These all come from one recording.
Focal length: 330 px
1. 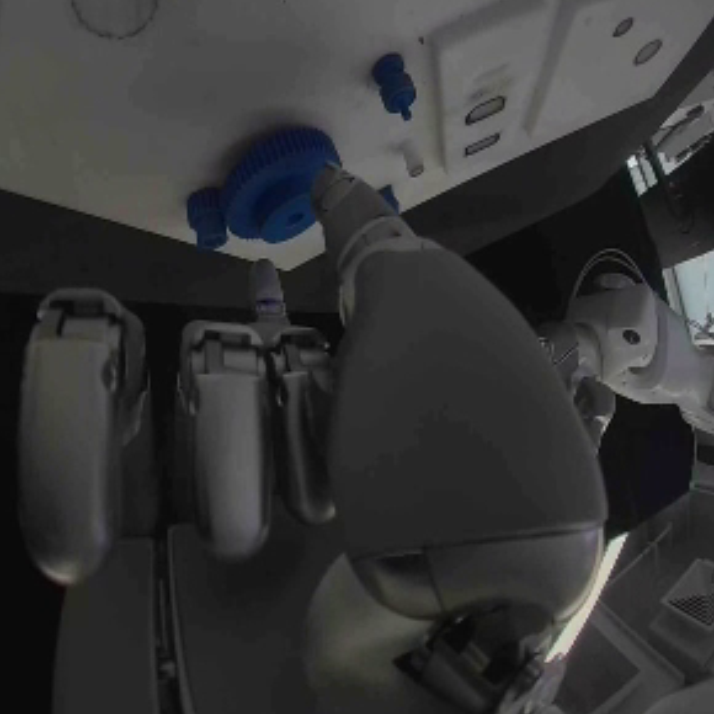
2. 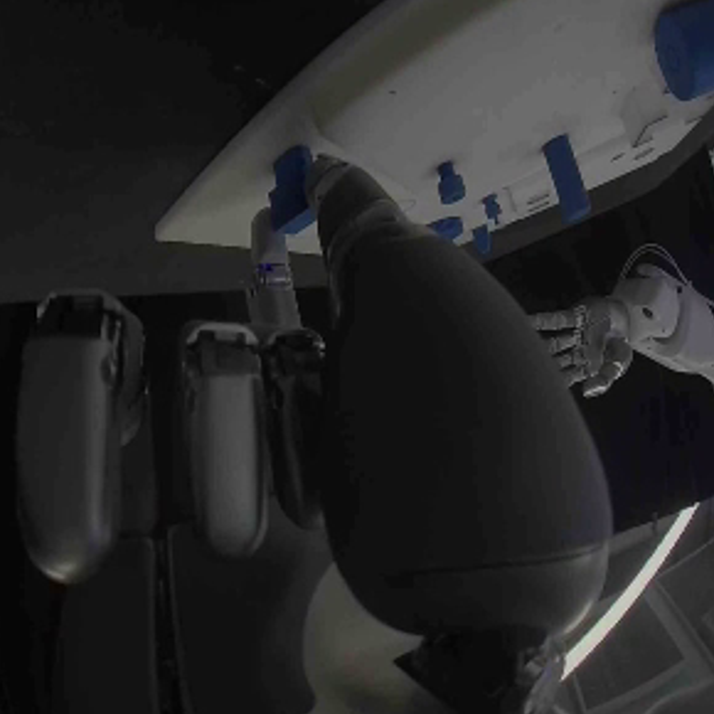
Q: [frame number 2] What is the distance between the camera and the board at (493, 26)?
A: ~6.8 cm
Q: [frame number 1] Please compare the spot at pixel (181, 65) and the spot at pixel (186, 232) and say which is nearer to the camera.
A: The spot at pixel (181, 65)
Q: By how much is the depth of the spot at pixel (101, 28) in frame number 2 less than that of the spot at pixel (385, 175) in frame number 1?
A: 14.8 cm
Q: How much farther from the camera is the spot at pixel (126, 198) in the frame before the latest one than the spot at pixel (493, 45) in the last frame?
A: 4.3 cm
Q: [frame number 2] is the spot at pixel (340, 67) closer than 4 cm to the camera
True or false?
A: False
